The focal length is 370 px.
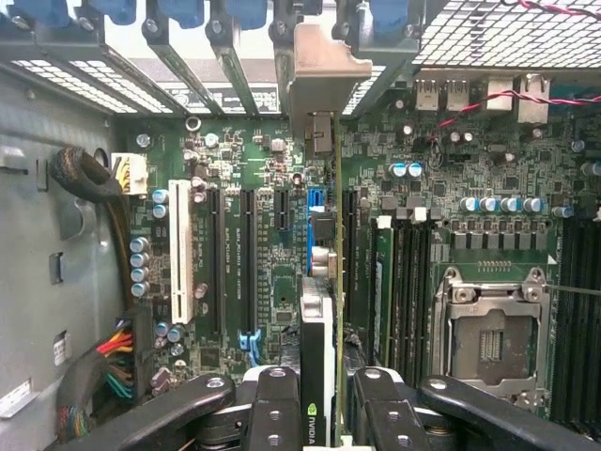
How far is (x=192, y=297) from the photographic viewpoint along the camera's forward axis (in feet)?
0.75

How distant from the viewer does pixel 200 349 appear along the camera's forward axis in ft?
0.78

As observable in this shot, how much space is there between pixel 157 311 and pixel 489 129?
0.771ft

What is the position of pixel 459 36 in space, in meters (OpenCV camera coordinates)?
(0.067, -0.081, 0.154)

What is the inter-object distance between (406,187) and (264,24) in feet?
0.47

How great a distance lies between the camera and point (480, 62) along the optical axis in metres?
0.18

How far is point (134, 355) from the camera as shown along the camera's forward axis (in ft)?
0.70

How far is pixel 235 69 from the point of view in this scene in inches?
5.62

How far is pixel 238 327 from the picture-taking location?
9.28 inches

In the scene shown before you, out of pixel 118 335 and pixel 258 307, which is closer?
pixel 118 335

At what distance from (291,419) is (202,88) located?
145 mm

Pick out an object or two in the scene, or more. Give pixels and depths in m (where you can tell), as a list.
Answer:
- gpu (324, 283)
- motherboard (272, 244): 0.232 m

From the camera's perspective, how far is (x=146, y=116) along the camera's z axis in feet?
0.72

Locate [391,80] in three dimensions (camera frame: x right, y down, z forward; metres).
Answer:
(0.037, -0.061, 0.150)

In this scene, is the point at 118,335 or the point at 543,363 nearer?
the point at 118,335

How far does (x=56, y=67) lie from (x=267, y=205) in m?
0.13

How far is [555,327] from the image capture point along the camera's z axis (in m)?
0.24

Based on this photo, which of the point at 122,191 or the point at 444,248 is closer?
the point at 122,191
